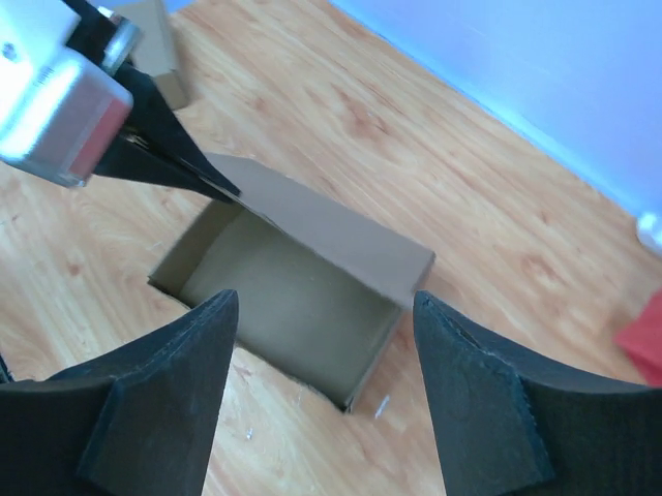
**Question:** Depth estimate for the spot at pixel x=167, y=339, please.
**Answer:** 0.096 m

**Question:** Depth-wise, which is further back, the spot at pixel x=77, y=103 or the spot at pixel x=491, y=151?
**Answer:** The spot at pixel x=491, y=151

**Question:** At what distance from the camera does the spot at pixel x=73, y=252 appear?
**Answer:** 0.526 m

